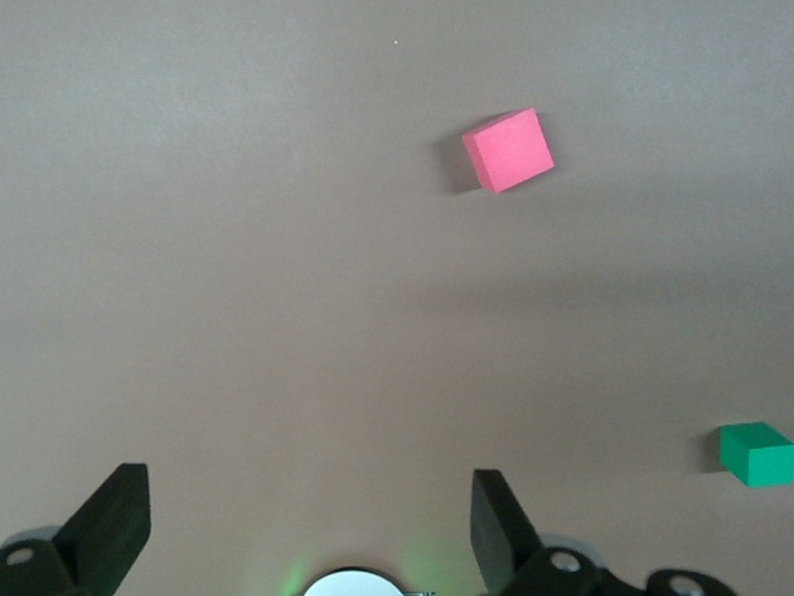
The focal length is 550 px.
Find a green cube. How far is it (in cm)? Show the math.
Position in the image: (755, 452)
Edge pixels: (756, 422), (756, 486)
Apparent span = 486 − 422 = 64 px
Actual span ≈ 7.3 cm
Depth = focal length × actual span ÷ apparent span = 550 × 7.3 ÷ 64 = 62.7 cm
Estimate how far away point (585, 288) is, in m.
0.603
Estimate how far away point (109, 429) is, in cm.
67.1
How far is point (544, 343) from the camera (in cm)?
62.2
